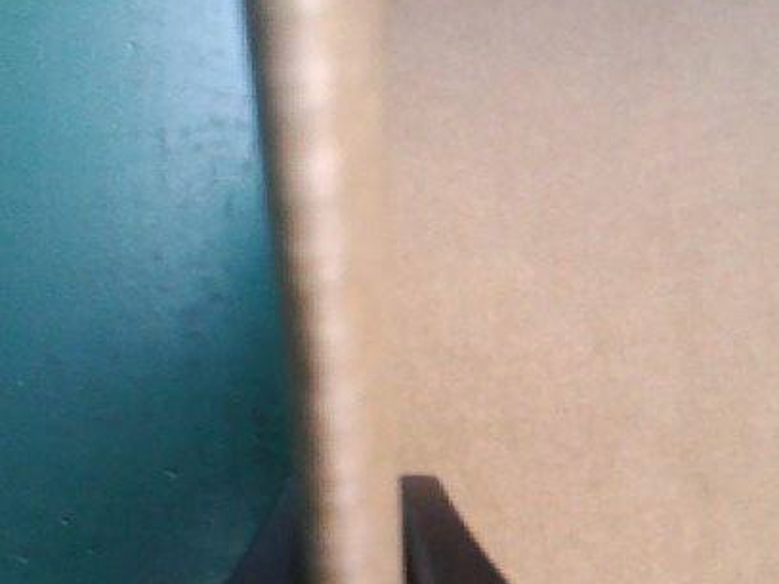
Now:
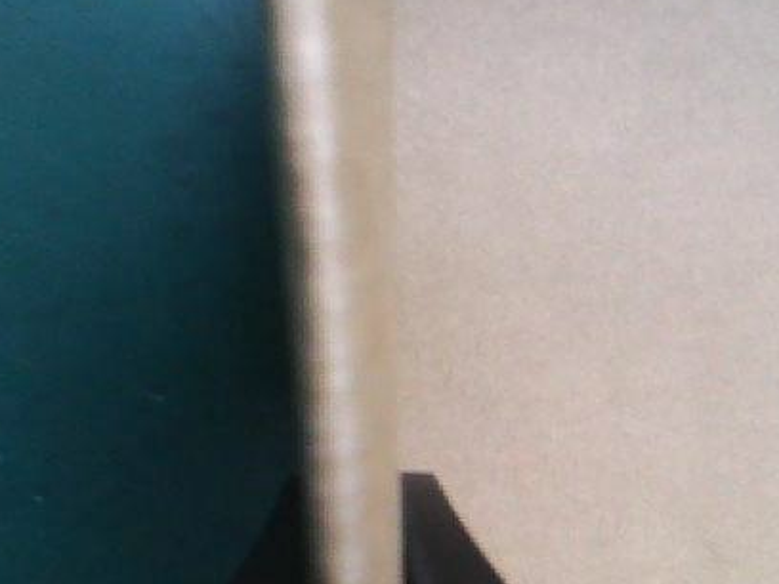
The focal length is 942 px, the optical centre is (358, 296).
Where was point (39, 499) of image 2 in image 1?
[96, 552]
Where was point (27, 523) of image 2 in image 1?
[88, 570]
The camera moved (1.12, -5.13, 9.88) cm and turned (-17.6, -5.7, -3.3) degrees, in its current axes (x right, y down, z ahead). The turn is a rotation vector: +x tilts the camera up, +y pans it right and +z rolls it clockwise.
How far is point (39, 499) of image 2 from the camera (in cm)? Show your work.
Match in image 1: (96, 552)
Lens distortion: small
Without the rotation = (96, 552) rotated by (17.6, 5.7, 3.3) degrees = (196, 242)
Parallax in y = 242 - 499 = -257 px
Pixels from centre = 242 - 296 = -54 px
Depth = (focal length * move down - pixels from centre * move ahead) / parallax = (942 * (-5.13) - (-54) * 9.88) / (-257) = (-4832.46 - (-533.52)) / (-257) = -4298.94 / (-257) = 16.7 cm
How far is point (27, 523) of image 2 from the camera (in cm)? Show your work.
Match in image 1: (88, 570)
Lens distortion: small
Without the rotation = (88, 570) rotated by (17.6, 5.7, 3.3) degrees = (189, 258)
Parallax in y = 258 - 523 = -265 px
Pixels from centre = 258 - 296 = -38 px
Depth = (focal length * move down - pixels from centre * move ahead) / parallax = (942 * (-5.13) - (-38) * 9.88) / (-265) = (-4832.46 - (-375.44)) / (-265) = -4457.02 / (-265) = 16.8 cm
